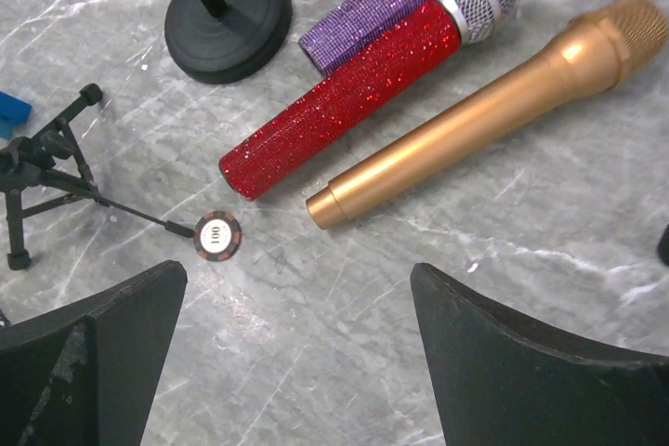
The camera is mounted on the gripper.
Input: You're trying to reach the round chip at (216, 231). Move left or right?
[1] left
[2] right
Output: [1] left
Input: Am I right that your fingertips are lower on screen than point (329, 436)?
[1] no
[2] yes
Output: [1] no
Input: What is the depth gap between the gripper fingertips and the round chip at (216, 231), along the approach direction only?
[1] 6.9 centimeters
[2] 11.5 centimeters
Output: [2] 11.5 centimeters
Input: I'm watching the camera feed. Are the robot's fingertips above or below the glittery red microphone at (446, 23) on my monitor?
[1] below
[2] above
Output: [1] below
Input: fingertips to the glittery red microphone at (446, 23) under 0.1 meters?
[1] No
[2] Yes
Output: [1] No
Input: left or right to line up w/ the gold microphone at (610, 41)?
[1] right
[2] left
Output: [1] right
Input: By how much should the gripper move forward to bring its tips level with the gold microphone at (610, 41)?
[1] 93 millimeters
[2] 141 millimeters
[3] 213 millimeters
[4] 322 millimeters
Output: [2] 141 millimeters
